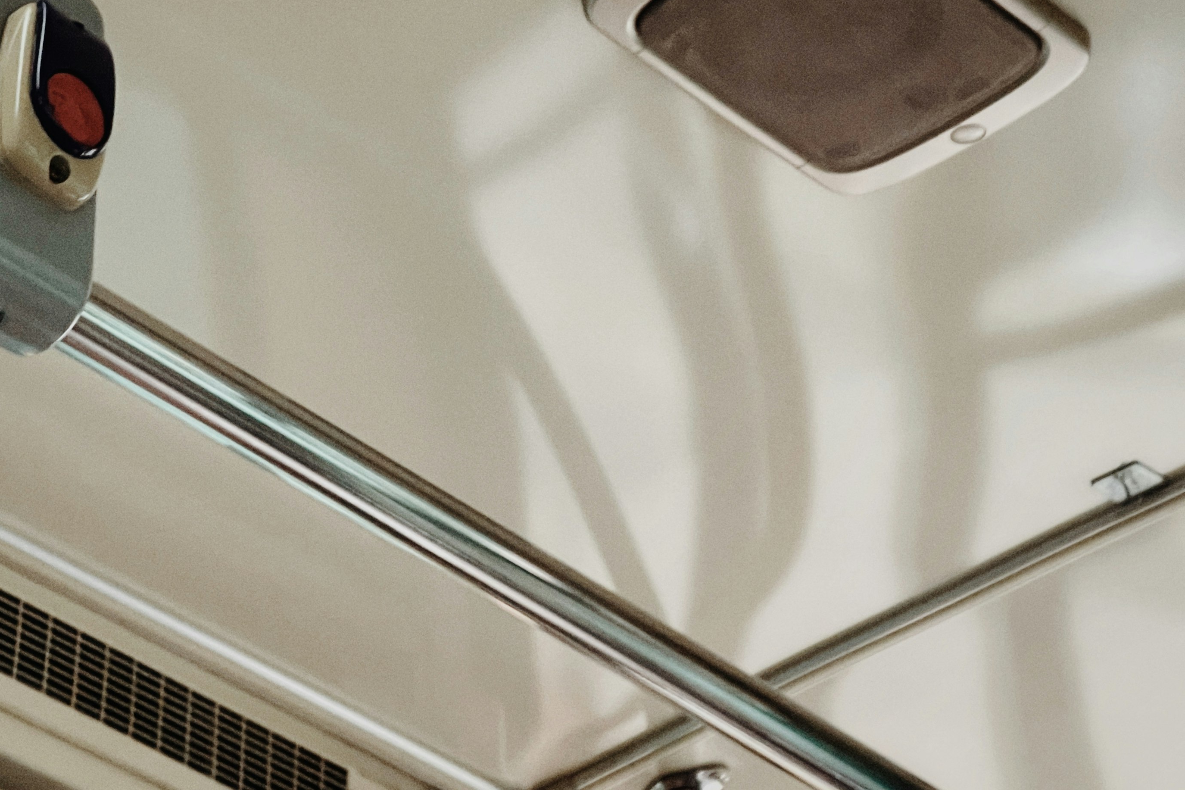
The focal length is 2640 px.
What distance is the beige button housing located at (x=27, y=127) from the camera at? Measure in meters.
1.00 m.
Where along the depth axis is the square ceiling vent located at (x=836, y=21), counting from the camera? Measure in meters.
1.52 m.
How far away from the viewer does the spot at pixel (x=553, y=498) sit? Measure in meters.
1.91 m.
Depth-wise, which is further back, the spot at pixel (x=701, y=501) or the spot at pixel (x=1179, y=71)?
The spot at pixel (x=701, y=501).
What distance separates the spot at pixel (x=322, y=382) from the camera? Measure in meters.
1.81 m.
Next, the distance between the beige button housing located at (x=27, y=127) and the square ceiling vent located at (x=836, y=21). Measure in meters.
0.66 m.
